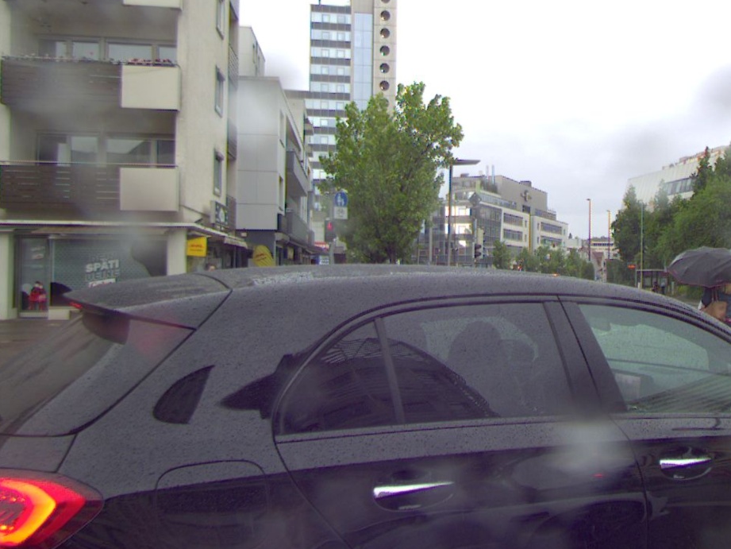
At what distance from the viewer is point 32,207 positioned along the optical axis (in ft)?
75.3

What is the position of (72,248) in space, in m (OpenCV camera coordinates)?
(-8.08, -0.71, 22.94)

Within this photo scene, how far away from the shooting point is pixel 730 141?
233 feet

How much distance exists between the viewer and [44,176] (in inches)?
886

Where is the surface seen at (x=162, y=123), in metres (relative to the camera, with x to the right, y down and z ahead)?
(-6.04, -4.37, 24.36)

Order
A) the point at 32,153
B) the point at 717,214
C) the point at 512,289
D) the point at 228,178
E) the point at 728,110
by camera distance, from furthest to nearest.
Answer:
the point at 717,214 → the point at 228,178 → the point at 32,153 → the point at 728,110 → the point at 512,289

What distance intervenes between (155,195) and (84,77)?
3.64 m

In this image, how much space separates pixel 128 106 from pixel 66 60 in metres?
2.05

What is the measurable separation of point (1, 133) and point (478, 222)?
15917mm

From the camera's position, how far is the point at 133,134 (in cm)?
2483

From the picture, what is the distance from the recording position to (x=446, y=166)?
32.4 m

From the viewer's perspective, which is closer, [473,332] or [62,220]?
[473,332]

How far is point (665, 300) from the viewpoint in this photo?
271cm

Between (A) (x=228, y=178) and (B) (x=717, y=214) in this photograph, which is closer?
(A) (x=228, y=178)

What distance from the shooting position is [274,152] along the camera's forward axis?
109 ft

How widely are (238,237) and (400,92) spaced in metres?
9.35

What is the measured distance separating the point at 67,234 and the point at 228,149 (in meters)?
10.4

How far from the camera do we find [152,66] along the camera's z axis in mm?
22545

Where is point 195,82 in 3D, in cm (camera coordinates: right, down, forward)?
(-515, -570, 2475)

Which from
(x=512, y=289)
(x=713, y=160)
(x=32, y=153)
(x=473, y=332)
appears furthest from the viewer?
(x=713, y=160)

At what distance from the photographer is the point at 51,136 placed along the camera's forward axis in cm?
2487

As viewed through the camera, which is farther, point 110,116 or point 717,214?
point 717,214

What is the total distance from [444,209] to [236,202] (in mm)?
8564
